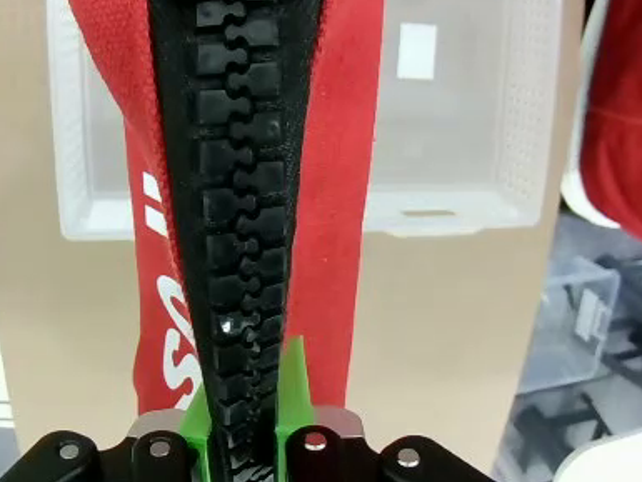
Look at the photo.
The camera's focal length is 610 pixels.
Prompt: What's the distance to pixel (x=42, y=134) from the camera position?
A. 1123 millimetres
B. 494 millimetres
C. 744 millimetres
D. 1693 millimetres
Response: B. 494 millimetres

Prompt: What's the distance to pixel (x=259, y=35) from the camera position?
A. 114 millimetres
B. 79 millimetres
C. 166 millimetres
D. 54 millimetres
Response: B. 79 millimetres

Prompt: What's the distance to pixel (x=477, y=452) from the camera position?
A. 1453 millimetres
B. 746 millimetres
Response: B. 746 millimetres

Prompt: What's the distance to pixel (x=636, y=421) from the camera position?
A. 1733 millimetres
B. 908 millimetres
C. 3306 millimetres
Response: A. 1733 millimetres

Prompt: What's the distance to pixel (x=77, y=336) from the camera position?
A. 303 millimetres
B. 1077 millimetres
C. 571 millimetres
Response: C. 571 millimetres

